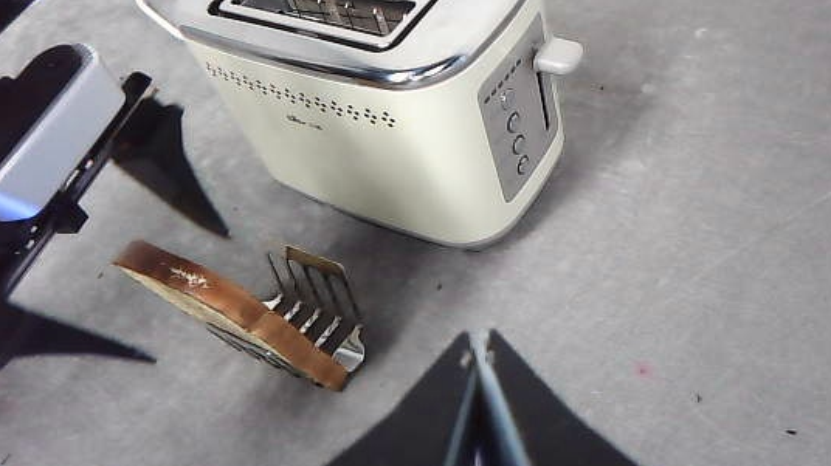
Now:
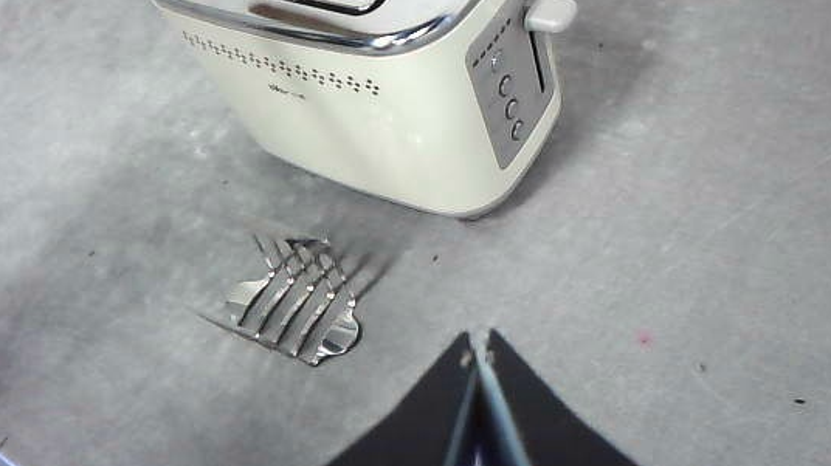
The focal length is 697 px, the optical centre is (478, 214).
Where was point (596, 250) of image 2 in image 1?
[595, 282]
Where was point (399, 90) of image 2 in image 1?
[413, 123]
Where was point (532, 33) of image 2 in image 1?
[540, 74]
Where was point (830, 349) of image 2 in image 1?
[821, 382]
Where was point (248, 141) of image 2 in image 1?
[260, 170]
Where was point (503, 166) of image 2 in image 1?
[508, 199]
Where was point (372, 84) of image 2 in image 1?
[388, 116]
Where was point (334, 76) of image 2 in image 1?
[351, 108]
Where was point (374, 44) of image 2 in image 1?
[391, 79]
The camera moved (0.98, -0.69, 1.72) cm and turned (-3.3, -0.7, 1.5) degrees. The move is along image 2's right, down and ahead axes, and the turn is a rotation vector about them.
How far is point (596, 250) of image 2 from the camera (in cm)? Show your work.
Match in image 1: (595, 282)
Lens distortion: small
Without the rotation = (595, 282) rotated by (3.3, 0.7, -1.5) degrees = (605, 239)
Shift in y = 239 - 250 = -11 px
Pixels from centre = 239 - 214 = 25 px
Depth = (focal length * move down - pixels from centre * move ahead) / shift = (697 * (-0.69) - 25 * 1.72) / (-11) = (-480.93 - 43) / (-11) = -523.93 / (-11) = 47.6 cm
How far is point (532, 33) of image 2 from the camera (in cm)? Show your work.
Match in image 1: (540, 74)
Lens distortion: small
Without the rotation = (540, 74) rotated by (3.3, 0.7, -1.5) degrees = (545, 30)
Shift in x = 545 - 532 = 13 px
Pixels from centre = 545 - 478 = 67 px
Depth = (focal length * move right - pixels from centre * move ahead) / shift = (697 * 0.98 - 67 * 1.72) / 13 = (683.06 - 115.24) / 13 = 567.82 / 13 = 43.7 cm
